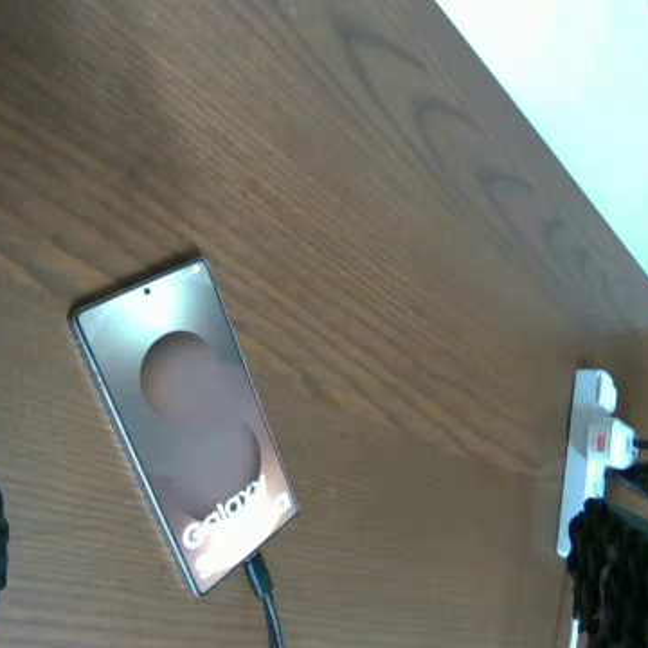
Prompt: left/right distance from the fingertips to the phone @ (155, 333)
(Unit: cm) No need to be exact.
Response: Just about 7 cm to the left.

Prompt: What is the forward (approach-axis) distance from the jaw tips to the phone @ (155, 333)? (Unit: cm) No need to be exact.
Response: That'd be 18 cm.

